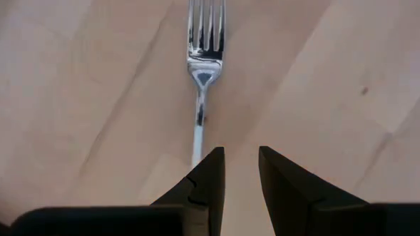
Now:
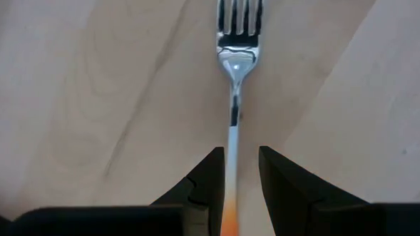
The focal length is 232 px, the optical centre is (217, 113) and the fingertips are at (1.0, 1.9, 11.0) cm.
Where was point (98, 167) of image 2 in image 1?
[74, 165]
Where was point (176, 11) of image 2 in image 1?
[153, 31]
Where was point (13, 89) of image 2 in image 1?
[3, 90]
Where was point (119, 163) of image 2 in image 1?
[95, 161]
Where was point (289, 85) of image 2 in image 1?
[247, 94]
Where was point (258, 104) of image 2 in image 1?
[220, 109]
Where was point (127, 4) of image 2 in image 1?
[112, 22]
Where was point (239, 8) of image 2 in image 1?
[206, 28]
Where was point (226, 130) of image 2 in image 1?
[191, 130]
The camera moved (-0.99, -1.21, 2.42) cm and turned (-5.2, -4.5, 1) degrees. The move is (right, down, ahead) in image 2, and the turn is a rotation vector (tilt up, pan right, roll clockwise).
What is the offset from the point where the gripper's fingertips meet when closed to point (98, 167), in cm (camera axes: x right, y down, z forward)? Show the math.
Same point in image 1: (74, 165)
Lens distortion: small
Without the rotation = (74, 165) rotated by (5.2, 4.5, -1) degrees = (101, 144)
Disparity in y = 144 - 167 = -23 px
Pixels from centre = 144 - 113 = 31 px
Depth = (focal length * move down - pixels from centre * move ahead) / disparity = (232 * (-1.21) - 31 * 2.42) / (-23) = (-280.72 - 75.02) / (-23) = -355.74 / (-23) = 15.5 cm
Right of the camera = (x - centre x) * depth / focal length = (98 - 217) * 15.5 / 232 = -8.0 cm
Down from the camera = (y - centre y) * depth / focal length = (167 - 113) * 15.5 / 232 = 3.6 cm
From the fingertips = (right, down, depth) - fingertips = (-8.0, 3.6, 15.5) - (1.0, 1.9, 11.0) = (-9.0, 1.7, 4.5) cm
Would closing now pinch that exact spot? no
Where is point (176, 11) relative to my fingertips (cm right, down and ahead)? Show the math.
Same point in image 1: (153, 31)
Lens distortion: small
Without the rotation = (153, 31) rotated by (5.2, 4.5, -1) degrees = (169, 9)
Disparity in x = 169 - 176 = -7 px, too small to triangulate
Depth by eye: about 13.4 cm
Right of the camera = (x - centre x) * depth / focal length = (176 - 217) * 13.4 / 232 = -2.4 cm
Down from the camera = (y - centre y) * depth / focal length = (11 - 113) * 13.4 / 232 = -5.9 cm
From the fingertips = (right, down, depth) - fingertips = (-2.4, -5.9, 13.4) - (1.0, 1.9, 11.0) = (-3.4, -7.8, 2.4) cm
Would closing now pinch that exact spot? no
